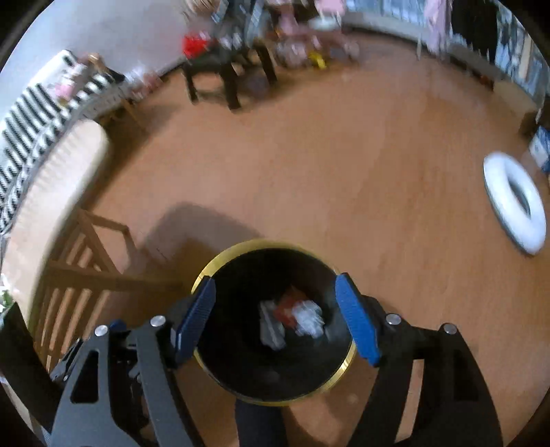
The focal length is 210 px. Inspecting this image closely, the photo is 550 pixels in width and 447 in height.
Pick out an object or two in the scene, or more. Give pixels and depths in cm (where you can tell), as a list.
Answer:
- black bin (272, 246): 31.5 cm
- wooden chair (86, 272)
- crumpled tissue (309, 318)
- red wrapper (287, 308)

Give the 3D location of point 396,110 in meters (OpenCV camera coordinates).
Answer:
(0.601, -0.571, 0.811)

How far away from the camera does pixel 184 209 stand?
2.267ft

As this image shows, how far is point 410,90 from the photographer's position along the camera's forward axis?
908 mm

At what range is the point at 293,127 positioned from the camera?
805mm

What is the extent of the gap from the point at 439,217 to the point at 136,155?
1399mm

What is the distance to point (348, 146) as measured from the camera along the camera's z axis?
0.723 m

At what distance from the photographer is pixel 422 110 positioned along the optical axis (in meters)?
0.805

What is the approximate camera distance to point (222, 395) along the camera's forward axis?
1.361 feet

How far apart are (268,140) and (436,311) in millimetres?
829

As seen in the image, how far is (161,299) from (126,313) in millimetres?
176

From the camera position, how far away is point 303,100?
0.893 metres

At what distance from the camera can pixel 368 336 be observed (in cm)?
7.4

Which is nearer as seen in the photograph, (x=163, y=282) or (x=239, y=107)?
(x=163, y=282)

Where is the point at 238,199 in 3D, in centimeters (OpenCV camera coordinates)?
(-12.3, -8.3, 67.4)

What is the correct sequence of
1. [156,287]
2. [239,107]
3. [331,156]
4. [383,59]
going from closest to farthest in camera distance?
1. [156,287]
2. [331,156]
3. [239,107]
4. [383,59]

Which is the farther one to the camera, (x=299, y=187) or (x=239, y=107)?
(x=239, y=107)

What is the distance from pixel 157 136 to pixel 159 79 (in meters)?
0.988
